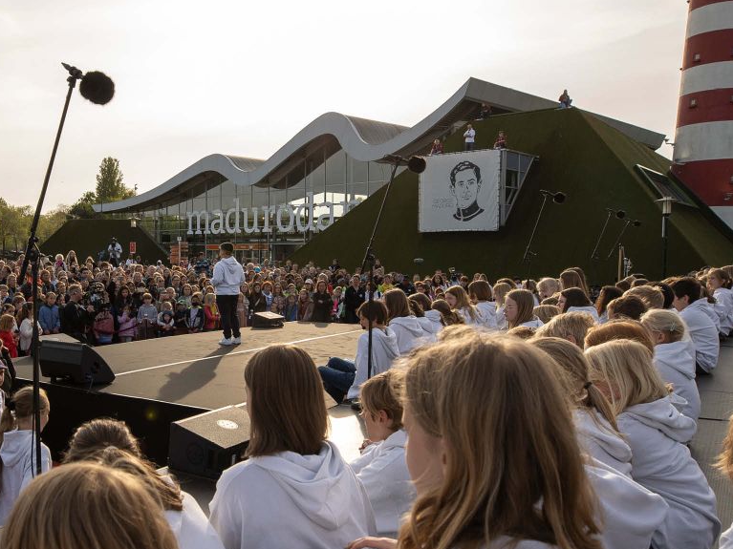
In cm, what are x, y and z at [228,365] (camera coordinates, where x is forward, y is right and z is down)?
(814, -159, 104)

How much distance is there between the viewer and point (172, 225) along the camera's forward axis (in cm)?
4302

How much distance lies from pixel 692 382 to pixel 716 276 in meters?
7.25

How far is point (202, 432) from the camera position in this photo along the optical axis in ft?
12.8

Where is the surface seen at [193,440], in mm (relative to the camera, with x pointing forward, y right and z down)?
(3880, -951, 912)

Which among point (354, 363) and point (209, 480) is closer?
point (209, 480)

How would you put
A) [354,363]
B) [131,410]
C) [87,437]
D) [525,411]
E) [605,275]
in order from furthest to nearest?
[605,275], [354,363], [131,410], [87,437], [525,411]

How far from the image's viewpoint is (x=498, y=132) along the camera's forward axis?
27970 mm

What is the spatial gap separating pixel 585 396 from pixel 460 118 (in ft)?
108

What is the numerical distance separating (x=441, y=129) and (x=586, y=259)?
1294 centimetres

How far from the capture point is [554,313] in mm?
7481

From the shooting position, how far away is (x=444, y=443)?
1508mm

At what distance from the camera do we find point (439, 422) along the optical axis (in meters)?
1.52

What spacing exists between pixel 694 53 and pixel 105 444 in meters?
25.6

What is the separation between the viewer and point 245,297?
15.6m

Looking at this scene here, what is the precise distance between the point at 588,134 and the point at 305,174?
16.1 metres

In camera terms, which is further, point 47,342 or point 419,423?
point 47,342

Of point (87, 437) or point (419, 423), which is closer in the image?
point (419, 423)

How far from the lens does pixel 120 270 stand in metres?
16.3

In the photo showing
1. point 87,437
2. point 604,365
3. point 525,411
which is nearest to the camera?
point 525,411

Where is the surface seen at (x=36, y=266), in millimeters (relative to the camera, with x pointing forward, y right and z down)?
(3725, -1819, -35)

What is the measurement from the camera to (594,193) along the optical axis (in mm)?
25096

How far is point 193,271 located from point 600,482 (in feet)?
60.5
